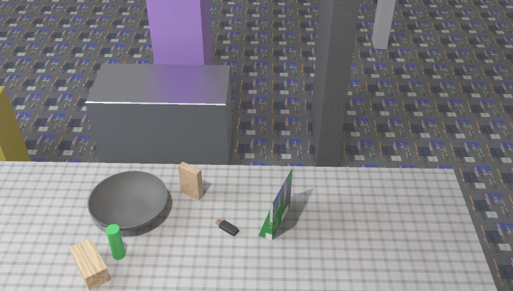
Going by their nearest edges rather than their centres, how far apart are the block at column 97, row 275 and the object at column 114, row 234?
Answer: 0.023 metres
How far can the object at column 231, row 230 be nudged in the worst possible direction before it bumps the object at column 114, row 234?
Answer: 0.183 metres
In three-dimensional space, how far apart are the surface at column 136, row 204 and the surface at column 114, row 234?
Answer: 0.155 metres
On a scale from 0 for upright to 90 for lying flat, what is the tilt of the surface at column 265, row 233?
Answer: 0°
